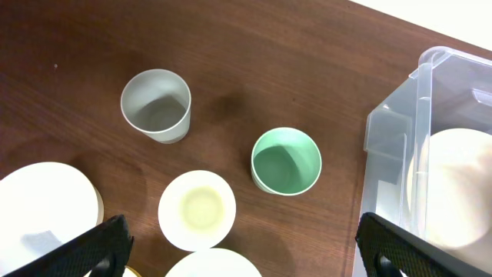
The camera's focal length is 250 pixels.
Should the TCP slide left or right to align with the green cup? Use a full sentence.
Relative to my fingers, the green cup is on my right.
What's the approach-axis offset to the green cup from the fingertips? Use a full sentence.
The gripper's remaining advance to be level with the green cup is 23.2 cm.
